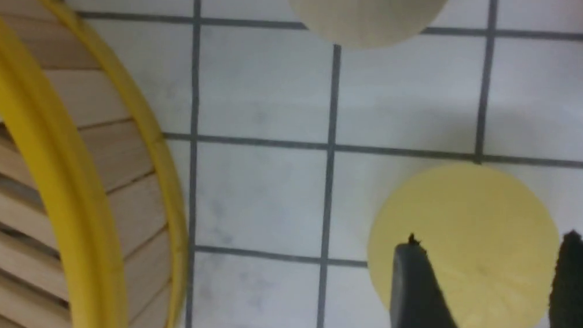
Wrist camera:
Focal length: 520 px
### What depth does the camera see point (x=256, y=62) at in millimeters? Reply in plain English.
Looks like 170 mm.

### Estimate how far from the lens point (x=109, y=228) is. [millimeters] Reply in plain English.
Maybe 130 mm.

### Let me check the distance from point (x=115, y=177) to point (x=395, y=294). [millimeters] Reply in plain English.
My estimate is 86 mm.

### What depth would a depth sensor at the camera report for point (x=47, y=206) in millimeters? Reply in plain English.
Depth: 120 mm.

